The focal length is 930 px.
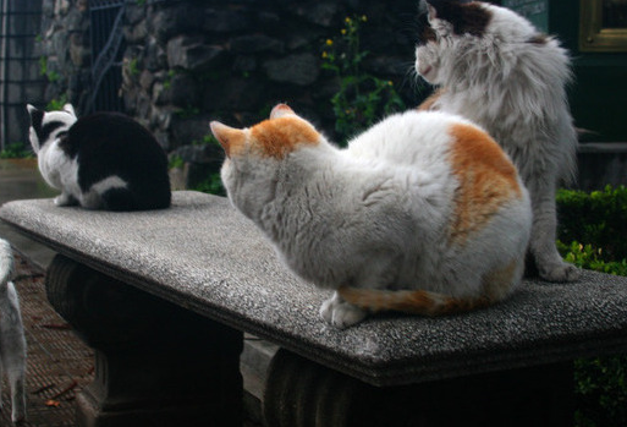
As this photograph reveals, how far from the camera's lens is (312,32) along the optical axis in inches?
324

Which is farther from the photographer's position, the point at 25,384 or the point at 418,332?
the point at 25,384

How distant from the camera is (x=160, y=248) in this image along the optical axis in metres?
2.91

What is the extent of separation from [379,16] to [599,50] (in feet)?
7.66

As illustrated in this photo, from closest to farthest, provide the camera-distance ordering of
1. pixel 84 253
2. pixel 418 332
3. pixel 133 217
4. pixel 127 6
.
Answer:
pixel 418 332 → pixel 84 253 → pixel 133 217 → pixel 127 6

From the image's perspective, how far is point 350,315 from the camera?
79.5 inches

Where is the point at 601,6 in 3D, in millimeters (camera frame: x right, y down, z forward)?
(2011, -1442, 6602)

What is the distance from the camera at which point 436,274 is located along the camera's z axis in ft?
6.80

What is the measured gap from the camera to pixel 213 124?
2192 mm

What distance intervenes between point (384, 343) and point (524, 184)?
2.60 feet

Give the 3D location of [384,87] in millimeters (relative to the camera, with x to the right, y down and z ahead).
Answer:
(608, -1083, 8060)

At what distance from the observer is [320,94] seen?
327 inches

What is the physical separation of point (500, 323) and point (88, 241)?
5.35 ft

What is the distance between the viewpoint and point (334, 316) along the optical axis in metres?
2.03

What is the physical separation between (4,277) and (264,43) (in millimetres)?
4629

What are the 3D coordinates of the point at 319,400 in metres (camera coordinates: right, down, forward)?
(0.01, 0.44, 2.23)

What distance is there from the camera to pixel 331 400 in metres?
2.19

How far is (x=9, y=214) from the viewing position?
152 inches

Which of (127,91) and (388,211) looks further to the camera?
(127,91)

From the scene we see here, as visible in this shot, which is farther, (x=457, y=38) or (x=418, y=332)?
(x=457, y=38)

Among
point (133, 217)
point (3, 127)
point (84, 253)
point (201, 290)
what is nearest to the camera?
point (201, 290)

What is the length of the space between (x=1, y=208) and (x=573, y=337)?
2746 millimetres

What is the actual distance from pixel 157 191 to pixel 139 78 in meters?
5.22
